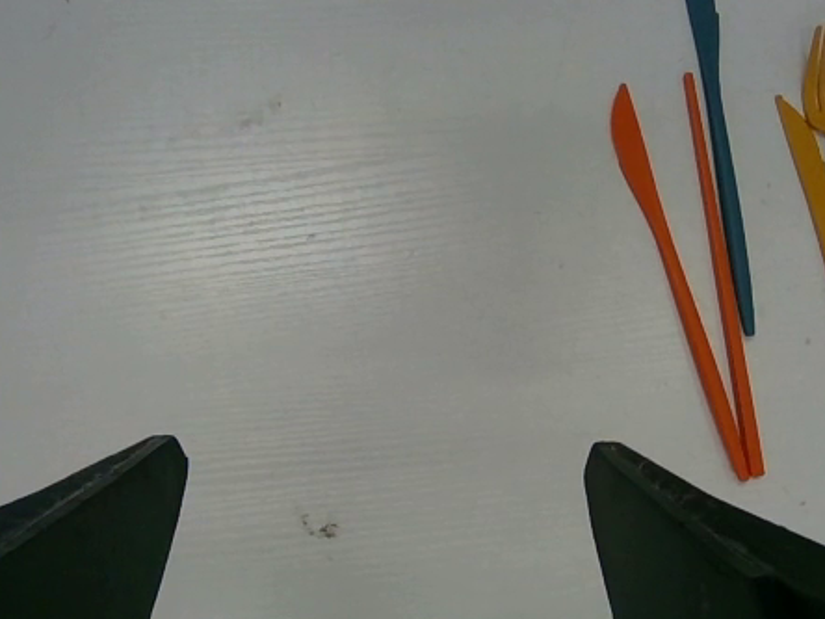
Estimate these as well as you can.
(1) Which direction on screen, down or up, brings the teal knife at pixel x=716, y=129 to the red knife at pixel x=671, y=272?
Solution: Down
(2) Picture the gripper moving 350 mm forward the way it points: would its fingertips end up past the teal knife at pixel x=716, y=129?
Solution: Yep
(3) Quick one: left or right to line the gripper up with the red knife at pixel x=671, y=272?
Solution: Right
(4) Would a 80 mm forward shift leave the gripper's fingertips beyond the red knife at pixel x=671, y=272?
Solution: Nope
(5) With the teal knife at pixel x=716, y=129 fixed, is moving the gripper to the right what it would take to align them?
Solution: Yep
